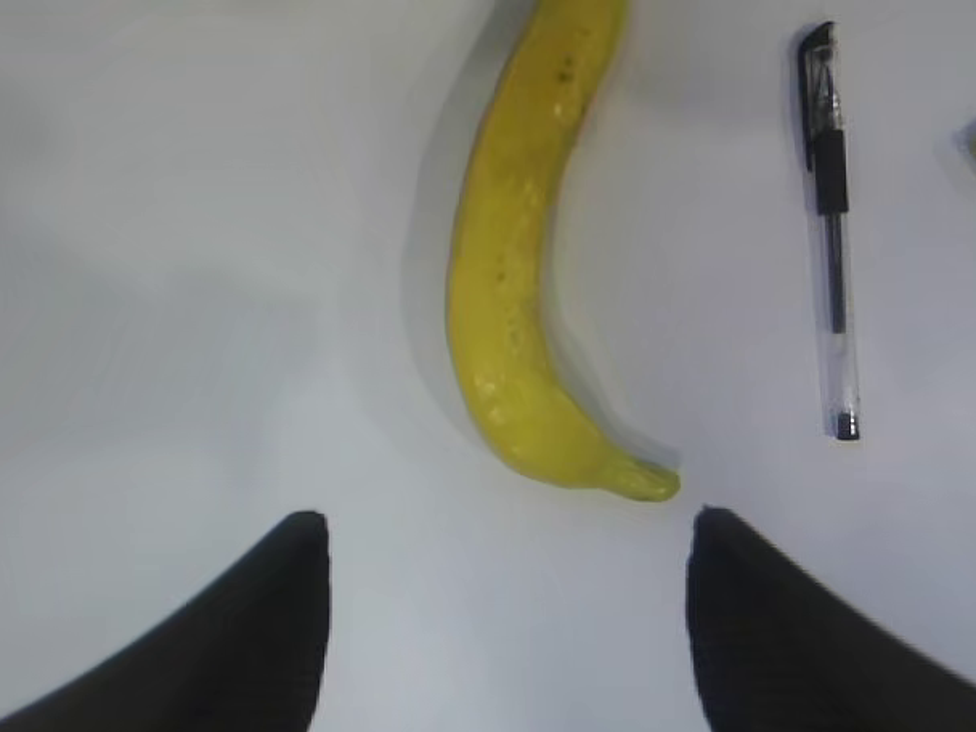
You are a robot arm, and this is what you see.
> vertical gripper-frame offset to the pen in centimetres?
7.2 centimetres up
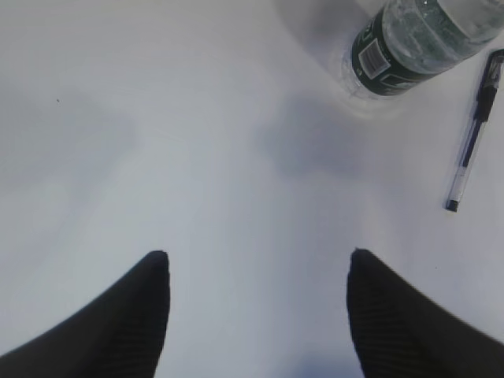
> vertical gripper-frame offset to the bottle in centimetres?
6.5 centimetres up
